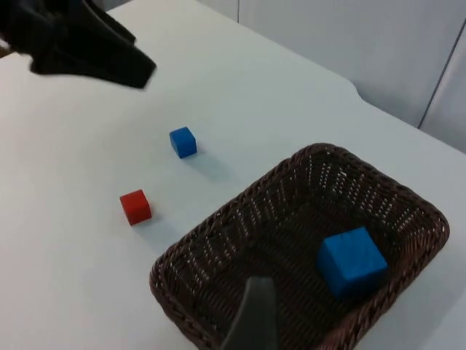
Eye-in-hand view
Q: To guard the large blue block near (351,261) against a sideways collision with the small blue cube near (183,142), on which side of the large blue block near (351,261) should a bumper go, right or left?
[1] left
[2] right
A: 1
Q: To move the large blue block near (351,261) onto the spot of the small blue cube near (183,142) by the shortest path, which way does it go in the image, left or right?
[1] right
[2] left
A: 2
